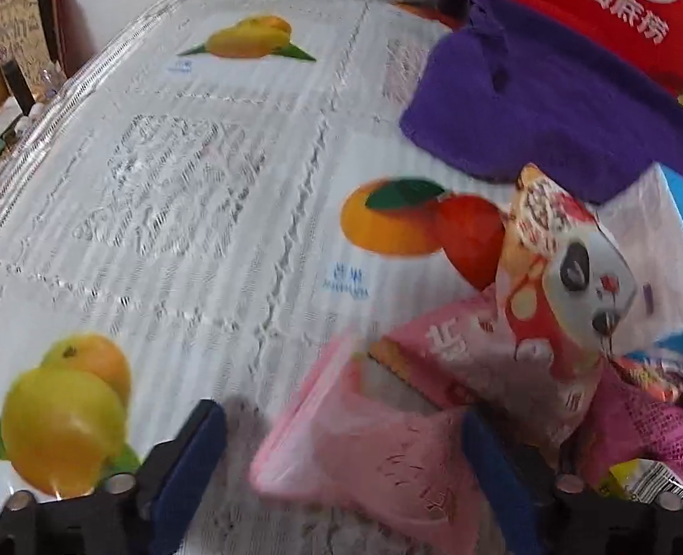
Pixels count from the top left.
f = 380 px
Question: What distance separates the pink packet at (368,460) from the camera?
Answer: 9.9 cm

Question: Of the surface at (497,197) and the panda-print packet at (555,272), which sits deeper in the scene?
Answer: the surface at (497,197)

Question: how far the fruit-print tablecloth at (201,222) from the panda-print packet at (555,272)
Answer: 12.9 cm

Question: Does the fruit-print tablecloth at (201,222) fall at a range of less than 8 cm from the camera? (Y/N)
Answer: N

